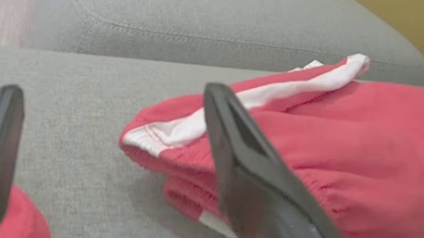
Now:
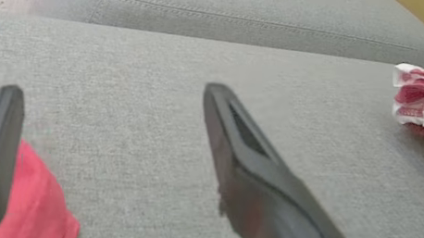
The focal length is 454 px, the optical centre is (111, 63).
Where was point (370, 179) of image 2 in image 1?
hidden
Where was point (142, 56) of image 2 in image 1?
[126, 86]
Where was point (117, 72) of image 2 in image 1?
[102, 104]
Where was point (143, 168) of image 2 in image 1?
[127, 199]
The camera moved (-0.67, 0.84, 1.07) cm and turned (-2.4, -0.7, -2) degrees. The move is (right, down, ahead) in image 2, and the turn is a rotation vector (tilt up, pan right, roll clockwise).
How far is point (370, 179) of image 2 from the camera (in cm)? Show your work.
In image 1: hidden, so can't triangulate
Depth by eye ≈ 24.5 cm
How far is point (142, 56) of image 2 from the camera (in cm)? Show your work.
In image 1: (126, 86)
Lens distortion: small
Corrected for the turn = (126, 86) rotated by (2.4, 0.7, 2) degrees = (131, 68)
Parallax in y = 68 − 56 = 12 px
Pixels from centre = 68 − 63 = 5 px
Depth = (focal length × move down − pixels from centre × move ahead) / parallax = (454 × 0.84 − 5 × 1.07) / 12 = (381.36 − 5.35) / 12 = 376.01 / 12 = 31.3 cm
